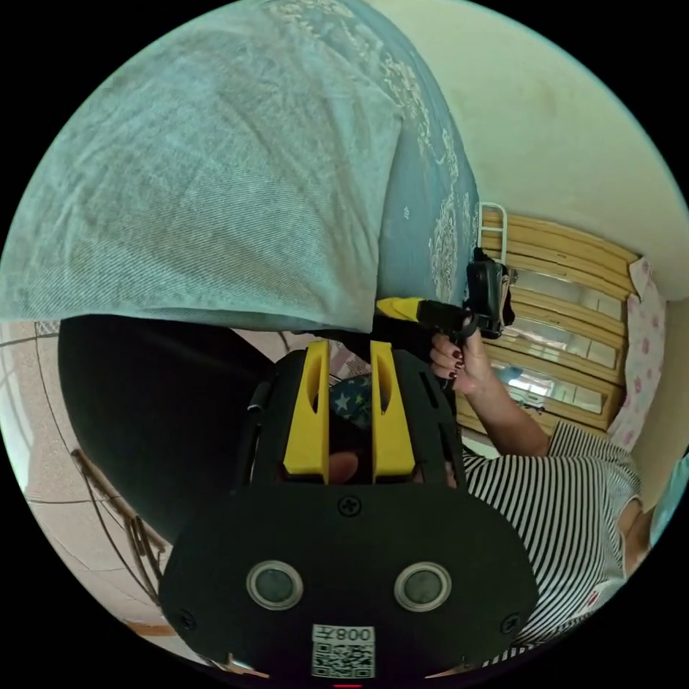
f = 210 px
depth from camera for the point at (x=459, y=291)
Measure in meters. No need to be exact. 1.0 metres
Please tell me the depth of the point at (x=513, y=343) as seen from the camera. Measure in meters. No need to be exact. 1.6 metres
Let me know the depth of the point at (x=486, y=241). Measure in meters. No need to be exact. 1.5 metres
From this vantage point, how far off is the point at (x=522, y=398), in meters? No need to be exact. 1.6 metres
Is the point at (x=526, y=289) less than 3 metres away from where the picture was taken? yes
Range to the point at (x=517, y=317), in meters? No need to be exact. 1.5 metres
